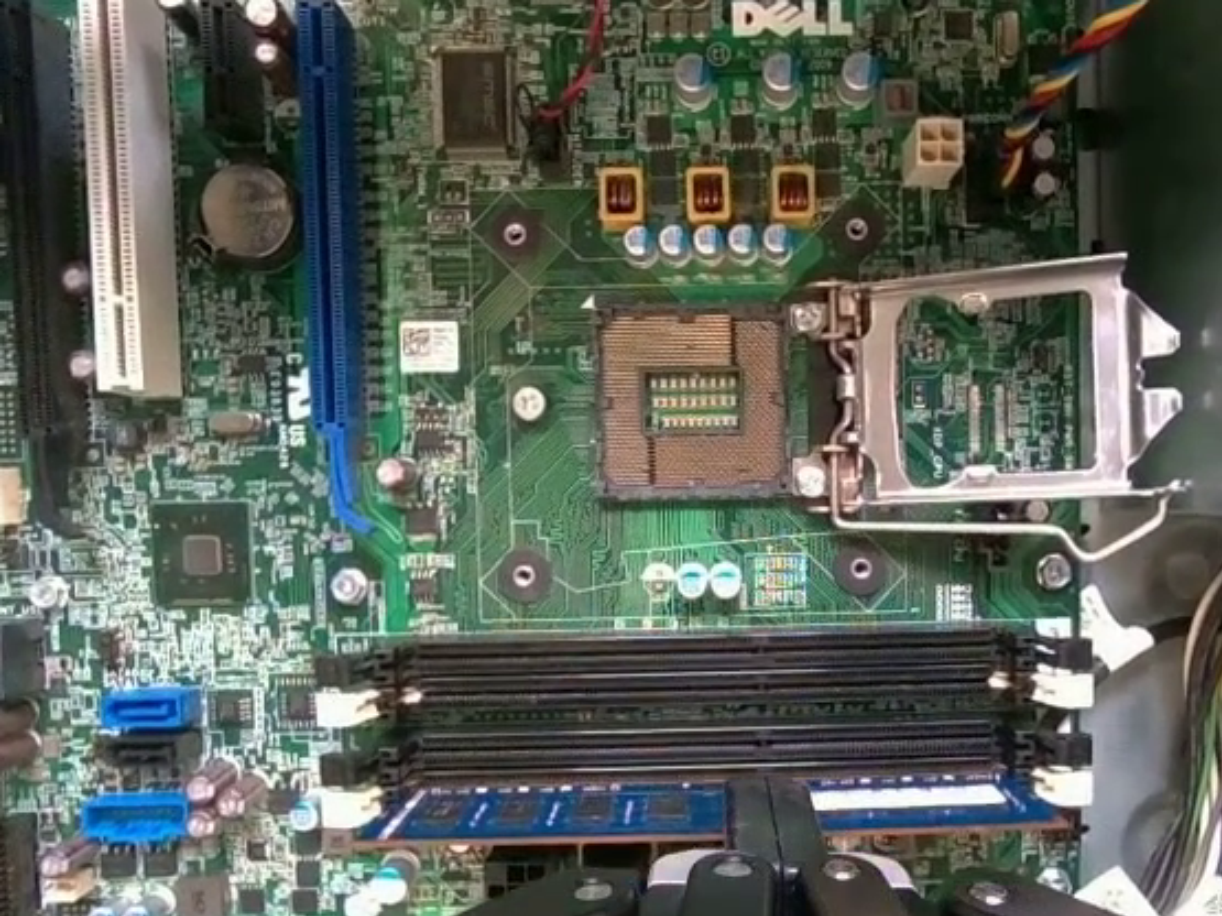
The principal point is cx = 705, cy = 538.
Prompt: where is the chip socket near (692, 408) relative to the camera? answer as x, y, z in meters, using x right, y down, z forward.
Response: (-0.003, -0.029, 0.192)

